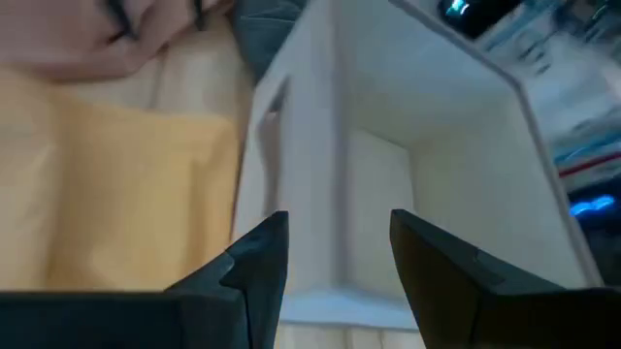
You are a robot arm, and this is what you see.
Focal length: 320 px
**Is it point column 26, row 153 or point column 160, row 317 that's farther from the camera?
[A] point column 26, row 153
[B] point column 160, row 317**
[A]

**Distance of point column 590, row 18 from the lens?
[A] 582.6 cm
[B] 267.9 cm**
[B]

**What's farther from the viewpoint: point column 51, row 139 or point column 129, row 82?
[A] point column 129, row 82
[B] point column 51, row 139**
[A]

**Guess how far point column 114, row 105 is from the lens.
[A] 8.5 cm
[B] 16.9 cm
[C] 4.3 cm
[D] 33.4 cm**
[D]

**How far does the camera sit from point column 418, row 67?
[A] 71.3 cm
[B] 134.4 cm
[C] 37.9 cm**
[C]

**What distance is there between point column 129, row 82 and point column 590, row 18?
[A] 172.0 cm
[B] 79.7 cm
[C] 36.9 cm
[D] 371.3 cm**
[D]

